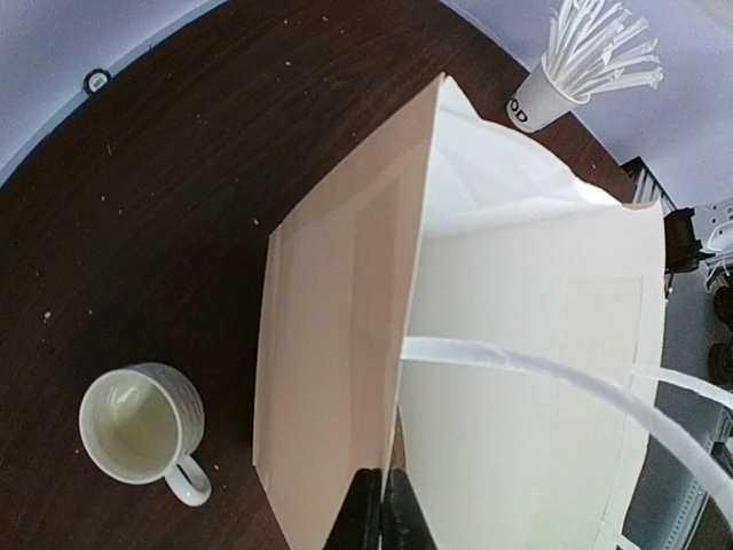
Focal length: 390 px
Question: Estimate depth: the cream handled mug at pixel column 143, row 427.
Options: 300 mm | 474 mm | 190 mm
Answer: 300 mm

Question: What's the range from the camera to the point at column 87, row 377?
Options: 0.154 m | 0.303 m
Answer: 0.303 m

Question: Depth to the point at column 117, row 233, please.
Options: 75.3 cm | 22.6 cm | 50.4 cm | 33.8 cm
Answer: 33.8 cm

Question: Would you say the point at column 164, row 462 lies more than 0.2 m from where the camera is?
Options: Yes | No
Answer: Yes

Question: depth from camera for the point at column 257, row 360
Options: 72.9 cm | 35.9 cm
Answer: 35.9 cm

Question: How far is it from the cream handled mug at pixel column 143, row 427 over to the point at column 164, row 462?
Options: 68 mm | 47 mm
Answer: 68 mm

